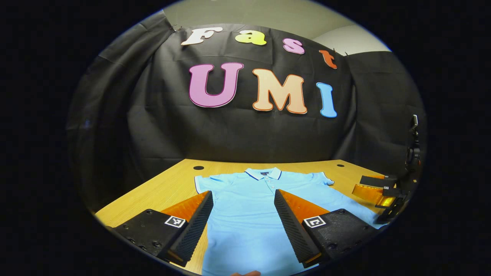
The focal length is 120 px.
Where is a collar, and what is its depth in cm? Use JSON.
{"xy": [275, 171], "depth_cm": 51.2}
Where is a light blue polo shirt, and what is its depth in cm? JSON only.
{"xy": [247, 232], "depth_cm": 18.2}
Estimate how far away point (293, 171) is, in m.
0.532
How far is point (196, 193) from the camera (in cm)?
33.0
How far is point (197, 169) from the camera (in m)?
0.524
